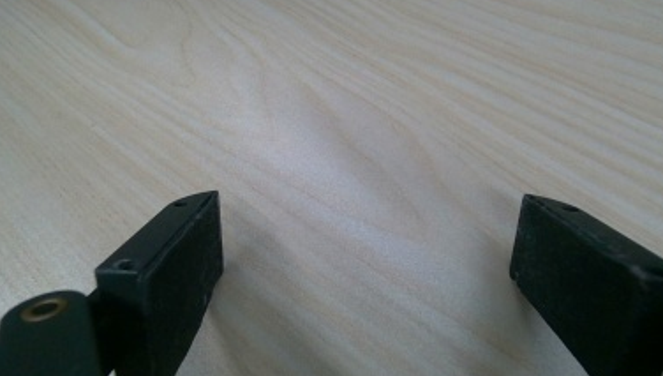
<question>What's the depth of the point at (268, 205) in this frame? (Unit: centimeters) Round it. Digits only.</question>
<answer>11</answer>
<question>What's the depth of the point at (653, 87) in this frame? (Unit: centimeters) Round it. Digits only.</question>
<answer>14</answer>
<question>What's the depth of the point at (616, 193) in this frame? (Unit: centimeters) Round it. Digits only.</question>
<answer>12</answer>
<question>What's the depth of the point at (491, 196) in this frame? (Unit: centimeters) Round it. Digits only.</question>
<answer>12</answer>
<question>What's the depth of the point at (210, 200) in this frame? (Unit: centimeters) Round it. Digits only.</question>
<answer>8</answer>
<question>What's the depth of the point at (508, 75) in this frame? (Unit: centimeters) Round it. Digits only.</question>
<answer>14</answer>
